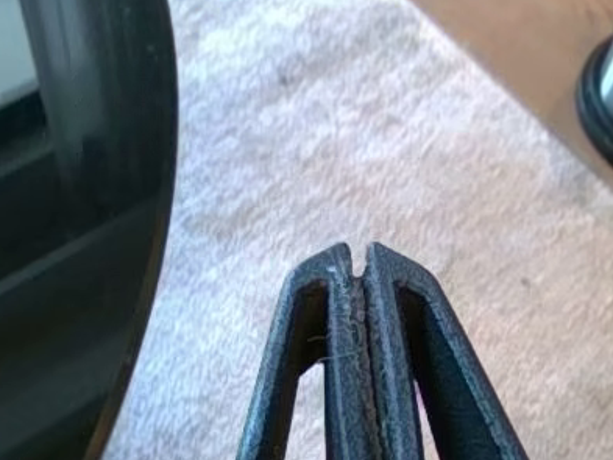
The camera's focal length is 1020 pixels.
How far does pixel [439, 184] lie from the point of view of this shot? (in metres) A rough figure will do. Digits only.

0.99

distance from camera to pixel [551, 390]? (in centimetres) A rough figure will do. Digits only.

87

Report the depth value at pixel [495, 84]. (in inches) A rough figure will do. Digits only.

42

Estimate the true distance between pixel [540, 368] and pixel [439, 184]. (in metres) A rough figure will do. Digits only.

0.21

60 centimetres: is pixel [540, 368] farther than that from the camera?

Yes.

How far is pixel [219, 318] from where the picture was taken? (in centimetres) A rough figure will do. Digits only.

88

